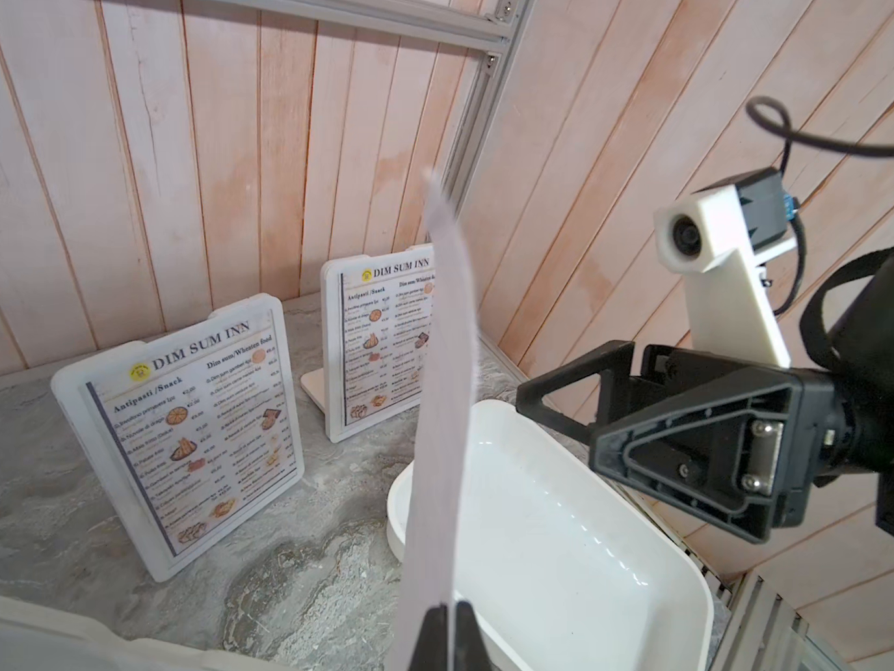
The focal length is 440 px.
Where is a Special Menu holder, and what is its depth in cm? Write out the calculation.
Position in the image: (363, 386)
Endpoints: (353, 433), (381, 256)
Size in the image = sqrt((381 - 353)^2 + (433 - 256)^2) = 179 px
Physical size: about 21.4 cm
Depth = focal length * physical size / size in the image = 440 * 21.4 / 179 = 52.6 cm
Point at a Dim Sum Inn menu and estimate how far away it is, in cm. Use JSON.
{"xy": [181, 407], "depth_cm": 34.6}
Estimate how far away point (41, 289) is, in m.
0.46
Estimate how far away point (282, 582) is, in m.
0.43
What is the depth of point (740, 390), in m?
0.17
